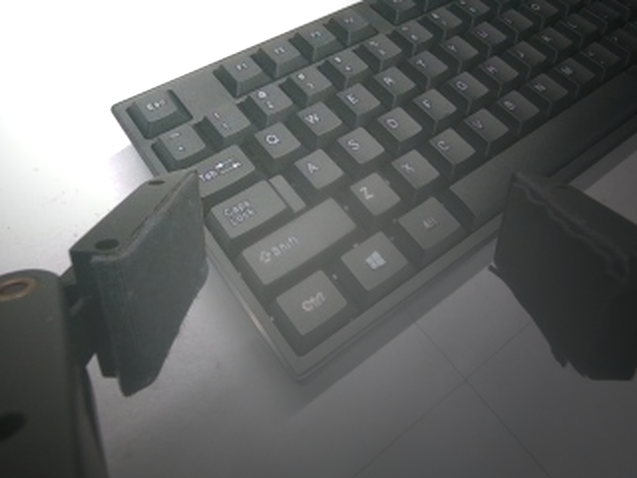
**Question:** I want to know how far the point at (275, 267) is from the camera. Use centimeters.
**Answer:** 13.1 cm

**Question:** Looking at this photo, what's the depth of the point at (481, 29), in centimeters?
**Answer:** 19.3 cm

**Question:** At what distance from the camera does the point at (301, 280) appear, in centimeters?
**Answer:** 13.5 cm

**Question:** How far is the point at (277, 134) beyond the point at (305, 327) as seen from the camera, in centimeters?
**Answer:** 3.5 cm

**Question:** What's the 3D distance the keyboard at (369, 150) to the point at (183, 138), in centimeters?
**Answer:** 6.7 cm

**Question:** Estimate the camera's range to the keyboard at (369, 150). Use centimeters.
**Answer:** 15.5 cm

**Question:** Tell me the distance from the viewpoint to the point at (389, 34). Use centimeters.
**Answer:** 19.3 cm

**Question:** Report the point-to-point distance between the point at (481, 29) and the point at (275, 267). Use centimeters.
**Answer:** 14.8 cm

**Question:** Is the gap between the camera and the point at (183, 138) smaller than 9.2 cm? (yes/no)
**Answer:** no

